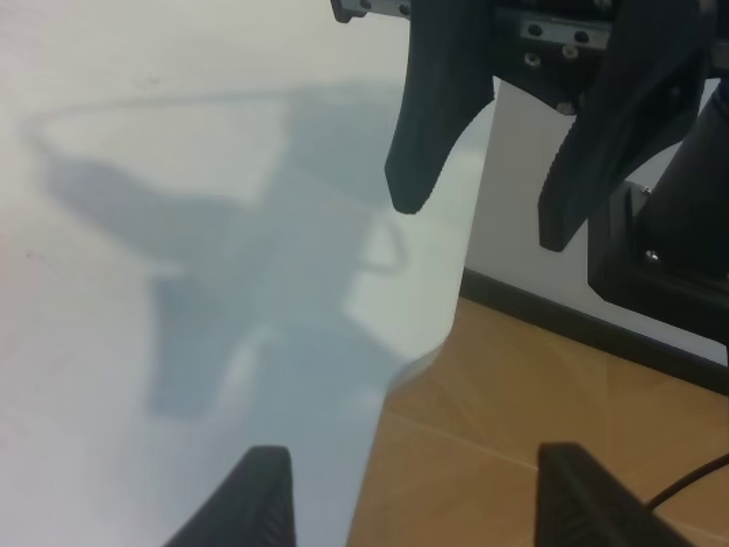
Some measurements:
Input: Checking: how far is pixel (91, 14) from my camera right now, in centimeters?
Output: around 56.0 cm
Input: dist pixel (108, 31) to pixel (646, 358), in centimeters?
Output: around 134.6 cm
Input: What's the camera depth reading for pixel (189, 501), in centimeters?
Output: around 33.3 cm
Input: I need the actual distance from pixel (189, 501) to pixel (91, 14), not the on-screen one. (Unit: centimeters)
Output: around 36.5 cm
